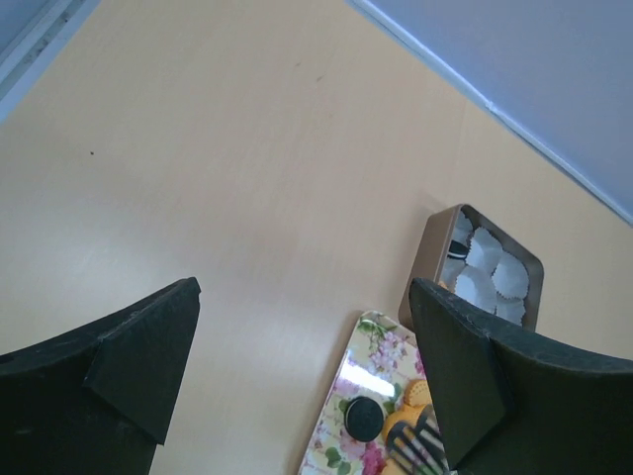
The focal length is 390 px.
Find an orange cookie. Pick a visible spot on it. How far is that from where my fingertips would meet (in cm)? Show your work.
Where the fingertips would meet: at (303, 285), depth ≈ 14.9 cm
Orange cookie: at (416, 395), depth ≈ 46.3 cm
Ahead = object depth − fingertip depth = 46.3 − 14.9 = 31.4 cm
Right of the fingertips ≈ 12.4 cm
Down from the fingertips ≈ 16.7 cm
Straight-line distance = √(ahead² + right² + down²) = √(31.4² + 12.4² + 16.7²) = 37.7 cm
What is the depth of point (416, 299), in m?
0.143
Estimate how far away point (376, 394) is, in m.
0.451
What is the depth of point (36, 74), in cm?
36.5
